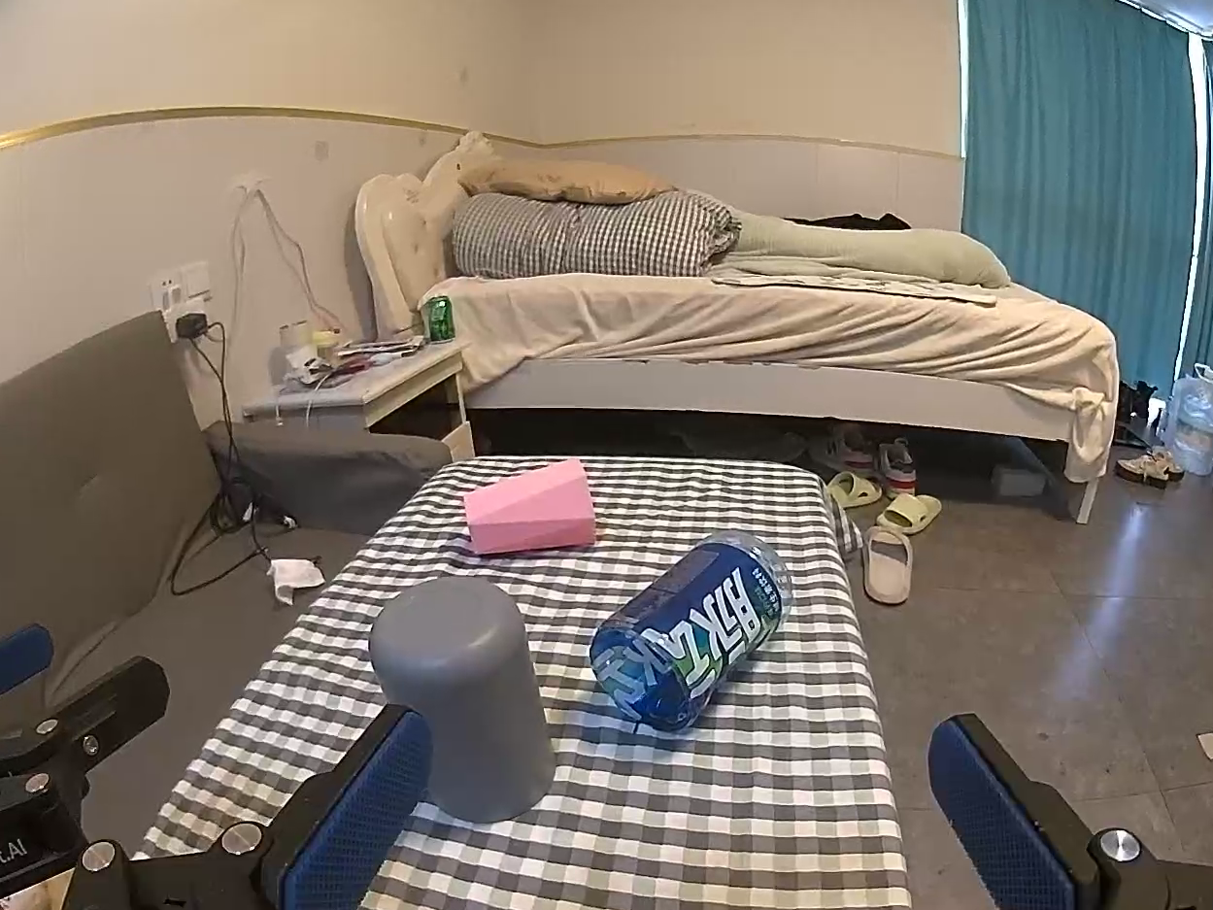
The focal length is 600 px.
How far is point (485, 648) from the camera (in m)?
0.224
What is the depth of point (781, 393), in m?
1.490
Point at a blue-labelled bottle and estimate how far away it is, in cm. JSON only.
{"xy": [690, 631], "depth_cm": 28.6}
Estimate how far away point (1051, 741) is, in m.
0.877
